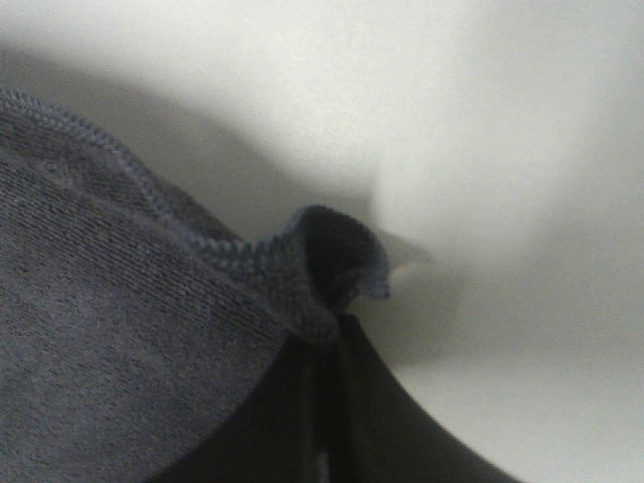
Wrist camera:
1. Is the point at (x=266, y=219) or is the point at (x=613, y=250) the farther one from the camera?
the point at (x=266, y=219)
2. Need depth of the point at (x=427, y=219) from the camera. (Unit: centimetres)
approx. 11.2 centimetres
3. Please report the distance between the lens and the hem near (x=322, y=267). (Unit: centimetres)
approx. 12.3 centimetres
4. Find the distance between the point at (x=121, y=29) and the camera. (Unit: centimetres)
approx. 12.1 centimetres
5. i need the depth for the point at (x=616, y=409)
(Unit: centimetres)
approx. 11.1 centimetres
6. What depth does the camera see the point at (x=620, y=410) at in centimetres?
approx. 11.1 centimetres
7. Give me the range from the camera to the point at (x=249, y=24). (Unit: centimetres)
approx. 11.3 centimetres
